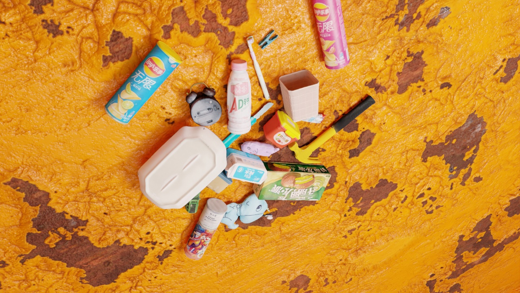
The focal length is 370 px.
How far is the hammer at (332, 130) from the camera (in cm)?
118.0
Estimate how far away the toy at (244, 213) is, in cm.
124.3
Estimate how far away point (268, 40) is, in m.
0.953
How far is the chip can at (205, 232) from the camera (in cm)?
122.0
